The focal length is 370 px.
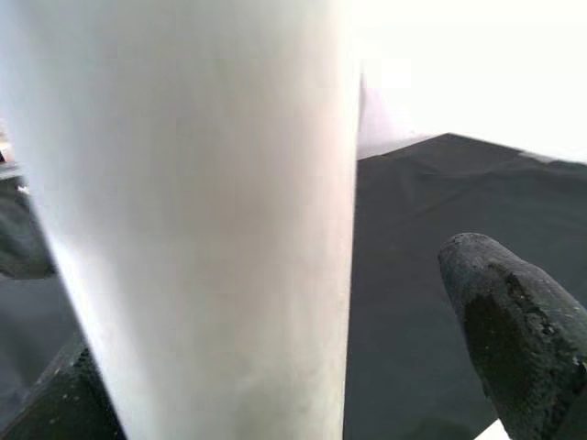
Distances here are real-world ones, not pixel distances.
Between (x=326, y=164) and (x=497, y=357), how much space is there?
5.2cm

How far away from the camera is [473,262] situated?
0.268 ft

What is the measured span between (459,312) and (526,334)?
0.021 meters

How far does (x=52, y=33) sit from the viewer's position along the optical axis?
0.041m

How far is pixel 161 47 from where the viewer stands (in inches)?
1.47

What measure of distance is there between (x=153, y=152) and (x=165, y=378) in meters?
0.034

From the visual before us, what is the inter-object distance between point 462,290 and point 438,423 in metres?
0.178

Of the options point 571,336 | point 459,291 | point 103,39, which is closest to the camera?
point 103,39

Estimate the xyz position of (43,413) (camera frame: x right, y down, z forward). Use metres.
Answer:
(-0.039, 0.031, 0.058)

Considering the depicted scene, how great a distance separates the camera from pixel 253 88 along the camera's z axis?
0.135 feet

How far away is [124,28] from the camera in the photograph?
0.037m

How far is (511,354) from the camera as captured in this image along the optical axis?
0.218ft

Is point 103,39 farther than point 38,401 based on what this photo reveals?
No

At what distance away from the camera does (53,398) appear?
6.1cm

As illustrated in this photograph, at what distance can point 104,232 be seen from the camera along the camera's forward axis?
0.046 m

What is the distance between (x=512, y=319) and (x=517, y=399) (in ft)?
0.045

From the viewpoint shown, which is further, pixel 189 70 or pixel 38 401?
pixel 38 401

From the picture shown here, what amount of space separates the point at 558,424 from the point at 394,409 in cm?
18.5

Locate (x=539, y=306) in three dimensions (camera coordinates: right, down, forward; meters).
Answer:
(0.042, 0.016, 0.063)

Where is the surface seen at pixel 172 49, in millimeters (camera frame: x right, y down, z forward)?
(-12, -17, 38)

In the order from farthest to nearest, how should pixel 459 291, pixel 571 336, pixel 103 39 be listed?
1. pixel 459 291
2. pixel 571 336
3. pixel 103 39

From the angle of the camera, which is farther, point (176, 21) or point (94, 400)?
point (94, 400)

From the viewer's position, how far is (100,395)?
0.064 metres
